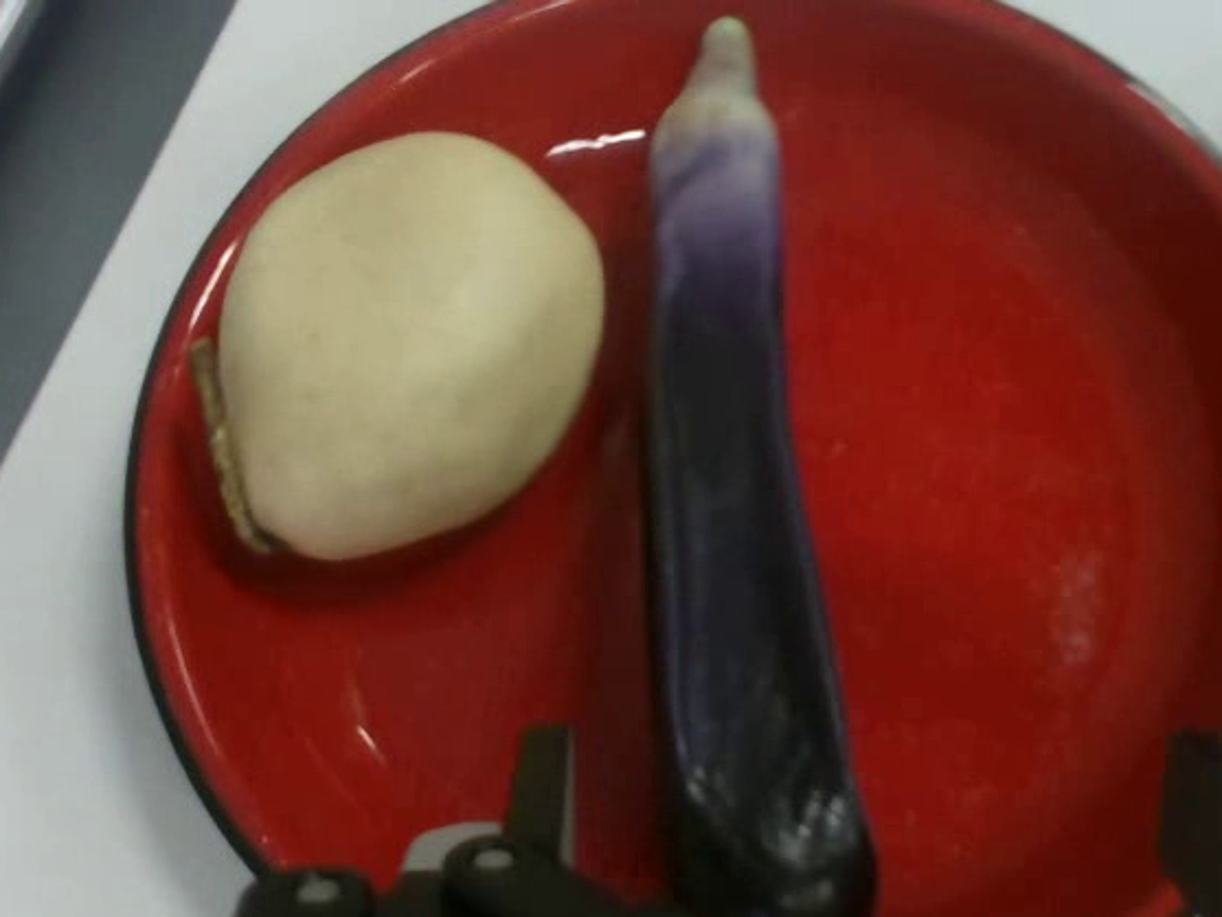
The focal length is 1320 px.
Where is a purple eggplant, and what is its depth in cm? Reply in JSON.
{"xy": [740, 569], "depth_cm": 24.4}
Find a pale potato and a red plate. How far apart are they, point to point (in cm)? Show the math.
Pale potato: pixel (411, 338), depth ~ 24.7 cm
Red plate: pixel (1032, 437), depth ~ 29.3 cm
Gap across the image ~ 13.0 cm
Depth gap = 29.3 - 24.7 = 4.6 cm
Distance = sqrt(gap across the image**2 + depth gap**2) = sqrt(13.0**2 + 4.6**2) = 13.8 cm
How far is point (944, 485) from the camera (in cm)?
29.1
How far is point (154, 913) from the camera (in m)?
0.275
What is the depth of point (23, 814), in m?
0.284
